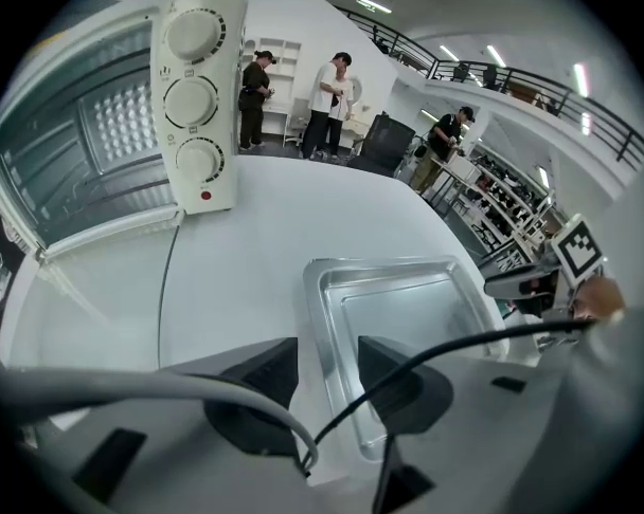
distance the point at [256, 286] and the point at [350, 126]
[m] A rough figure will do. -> 3.6 m.
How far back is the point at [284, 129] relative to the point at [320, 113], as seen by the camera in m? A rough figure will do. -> 0.9 m.
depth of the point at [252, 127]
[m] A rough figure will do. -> 2.0 m.
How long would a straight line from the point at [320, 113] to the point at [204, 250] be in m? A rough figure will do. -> 2.5 m.
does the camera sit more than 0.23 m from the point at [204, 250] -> No.
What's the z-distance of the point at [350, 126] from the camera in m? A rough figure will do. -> 2.6 m.
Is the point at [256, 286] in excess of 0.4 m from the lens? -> No.
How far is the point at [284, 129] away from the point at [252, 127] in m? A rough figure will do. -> 0.9 m.
